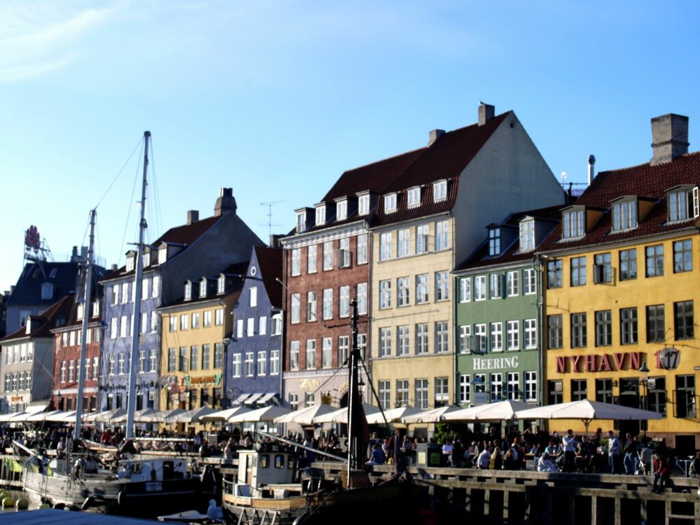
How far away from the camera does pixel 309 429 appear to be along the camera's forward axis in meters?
63.9

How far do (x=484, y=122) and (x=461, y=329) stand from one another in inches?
490

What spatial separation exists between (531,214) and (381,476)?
2057 cm

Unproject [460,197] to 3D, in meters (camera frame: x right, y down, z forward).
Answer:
(5.49, -3.25, 59.38)

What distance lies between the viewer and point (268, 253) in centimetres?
7419

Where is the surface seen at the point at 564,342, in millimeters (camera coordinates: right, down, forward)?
(9359, 3478, 52156)

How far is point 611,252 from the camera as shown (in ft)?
166

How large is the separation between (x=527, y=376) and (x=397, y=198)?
13.9 meters

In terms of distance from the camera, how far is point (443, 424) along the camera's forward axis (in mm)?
53406

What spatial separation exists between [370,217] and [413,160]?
5.10 metres

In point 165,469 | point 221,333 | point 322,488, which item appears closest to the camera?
point 322,488

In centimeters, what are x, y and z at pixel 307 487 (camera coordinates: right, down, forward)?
(-129, 679, 3612)

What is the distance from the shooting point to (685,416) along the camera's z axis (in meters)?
46.2

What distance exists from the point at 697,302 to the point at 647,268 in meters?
3.05

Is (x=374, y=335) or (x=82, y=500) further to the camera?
(x=374, y=335)

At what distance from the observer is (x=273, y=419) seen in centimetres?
5338

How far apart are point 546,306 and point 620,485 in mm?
20513

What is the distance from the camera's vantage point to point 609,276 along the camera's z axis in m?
50.5

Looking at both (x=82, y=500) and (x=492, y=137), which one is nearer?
(x=82, y=500)

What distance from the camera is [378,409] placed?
50625 mm

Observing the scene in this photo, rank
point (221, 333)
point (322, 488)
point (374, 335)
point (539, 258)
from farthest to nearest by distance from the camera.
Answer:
point (221, 333) → point (374, 335) → point (539, 258) → point (322, 488)

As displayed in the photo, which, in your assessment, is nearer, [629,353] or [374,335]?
[629,353]

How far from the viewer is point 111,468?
49.2 m
